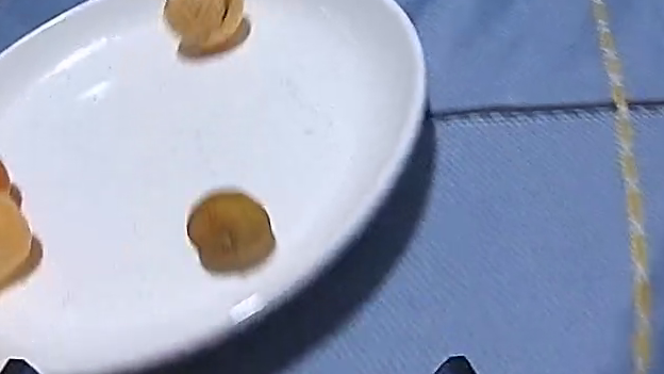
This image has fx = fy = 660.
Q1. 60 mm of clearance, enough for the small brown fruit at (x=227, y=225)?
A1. yes

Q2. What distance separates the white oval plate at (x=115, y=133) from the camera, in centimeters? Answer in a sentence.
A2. The depth of the white oval plate at (x=115, y=133) is 31.9 cm.

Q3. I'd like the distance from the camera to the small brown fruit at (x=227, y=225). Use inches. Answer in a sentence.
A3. The small brown fruit at (x=227, y=225) sits 8.7 in from the camera.

